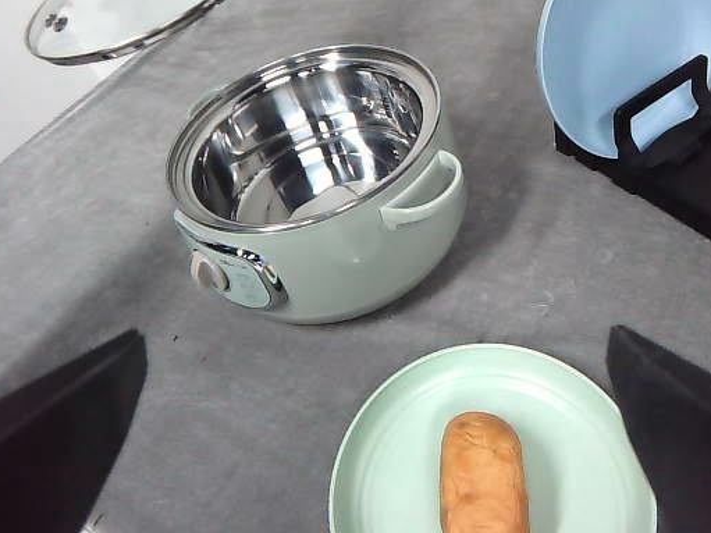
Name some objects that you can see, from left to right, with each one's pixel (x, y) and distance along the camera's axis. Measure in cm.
- light green electric pot: [319, 185], 62.1 cm
- brown bread roll: [482, 479], 37.2 cm
- light green plate: [583, 475], 39.9 cm

